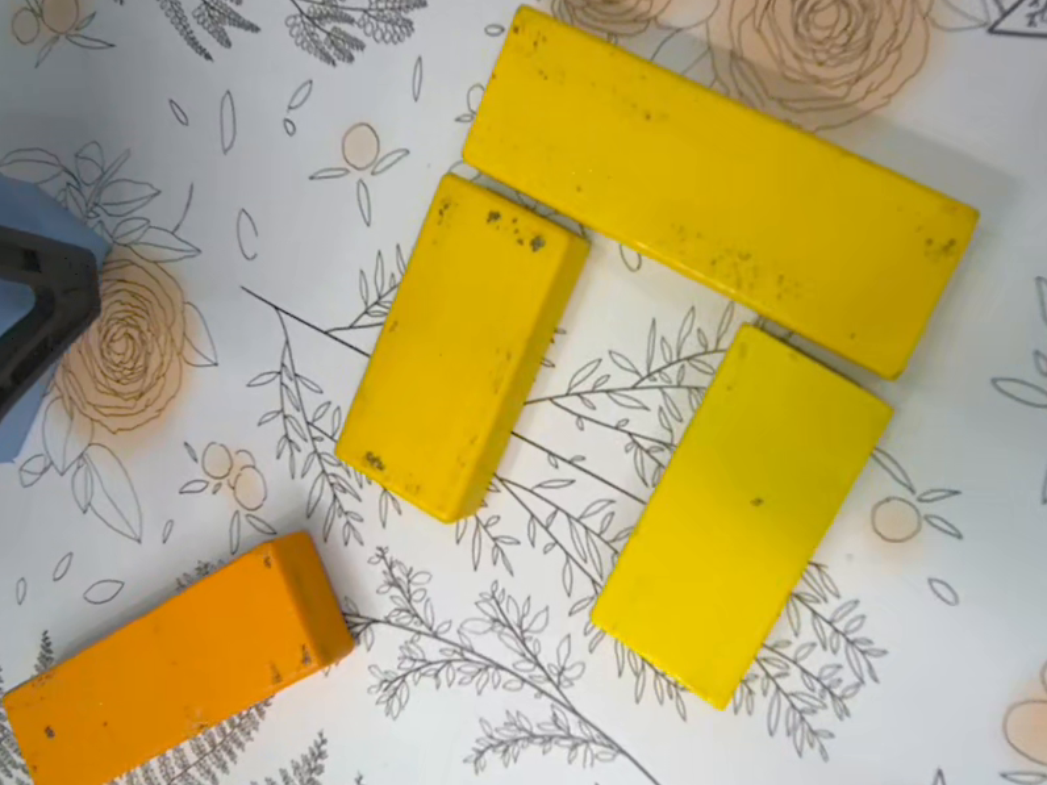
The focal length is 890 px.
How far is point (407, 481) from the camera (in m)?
0.177
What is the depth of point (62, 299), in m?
0.190
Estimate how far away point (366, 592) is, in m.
0.198
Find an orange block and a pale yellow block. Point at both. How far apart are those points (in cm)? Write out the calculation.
Orange block: pixel (250, 629), depth: about 19.0 cm
Pale yellow block: pixel (496, 261), depth: about 17.0 cm
Gap in the image plane: about 8.9 cm
Depth gap = 19.0 - 17.0 = 2.0 cm
Distance = sqrt(gap in the image plane^2 + depth gap^2) = sqrt(8.9^2 + 2.0^2) = 9.1 cm
